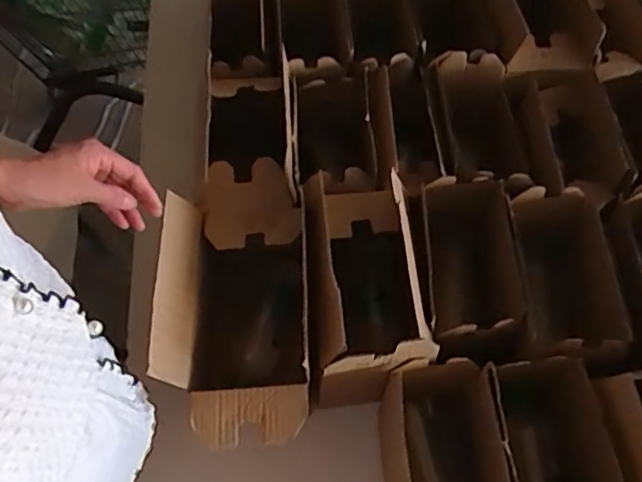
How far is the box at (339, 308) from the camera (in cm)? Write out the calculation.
Endpoints: (321, 172), (344, 405)
Actual span ~ 29.0 cm
Span in the image = sqrt((344 - 321)**2 + (405 - 172)**2) = 234 px
Focal length ~ 570 px
Distance from the camera = focal length * actual span / span in the image = 570 * 29.0 / 234 = 70.6 cm
